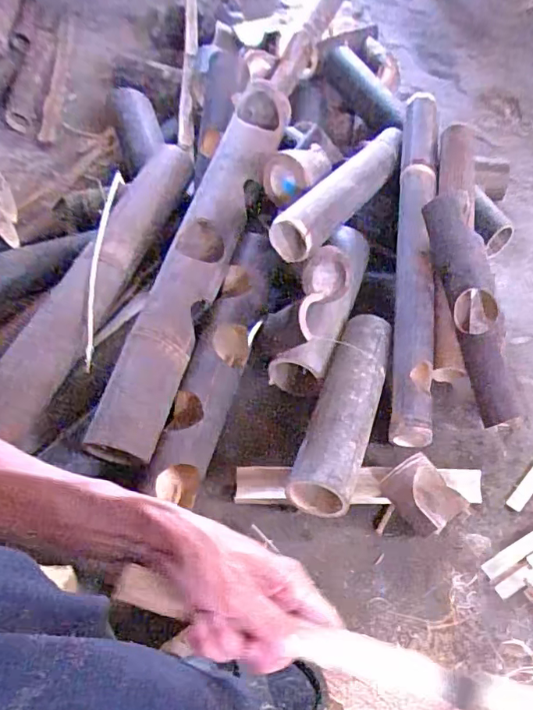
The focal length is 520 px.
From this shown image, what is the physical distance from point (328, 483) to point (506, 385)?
0.339 m

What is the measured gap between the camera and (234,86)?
46.50 inches

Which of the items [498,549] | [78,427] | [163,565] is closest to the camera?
[163,565]

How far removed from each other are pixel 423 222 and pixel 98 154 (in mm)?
740

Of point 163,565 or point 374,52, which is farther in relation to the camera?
point 374,52

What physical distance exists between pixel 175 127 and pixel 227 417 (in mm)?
694

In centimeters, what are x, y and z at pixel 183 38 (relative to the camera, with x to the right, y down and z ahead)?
(-16.5, -73.9, 162.5)

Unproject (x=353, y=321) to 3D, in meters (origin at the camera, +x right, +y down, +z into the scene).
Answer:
(0.140, -0.037, 0.821)

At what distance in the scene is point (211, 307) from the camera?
80.7 centimetres

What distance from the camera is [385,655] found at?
317 millimetres

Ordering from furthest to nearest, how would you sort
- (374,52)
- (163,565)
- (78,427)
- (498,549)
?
(374,52) > (78,427) > (498,549) > (163,565)

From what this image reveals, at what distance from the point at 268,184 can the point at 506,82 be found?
0.952 meters

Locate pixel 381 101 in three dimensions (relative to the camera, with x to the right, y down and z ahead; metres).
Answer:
(0.250, -0.474, 1.163)

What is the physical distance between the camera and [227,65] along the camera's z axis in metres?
1.171

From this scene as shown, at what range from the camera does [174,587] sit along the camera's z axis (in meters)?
0.346

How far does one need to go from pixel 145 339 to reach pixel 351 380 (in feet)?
0.885

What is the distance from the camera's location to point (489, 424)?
747mm

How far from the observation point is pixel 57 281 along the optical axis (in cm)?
85.5

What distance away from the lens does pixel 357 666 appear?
0.315 m

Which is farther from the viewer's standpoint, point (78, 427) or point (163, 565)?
point (78, 427)

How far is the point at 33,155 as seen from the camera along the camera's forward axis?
4.213 feet

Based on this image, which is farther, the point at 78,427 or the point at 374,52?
the point at 374,52

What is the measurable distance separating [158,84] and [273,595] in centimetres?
130.1
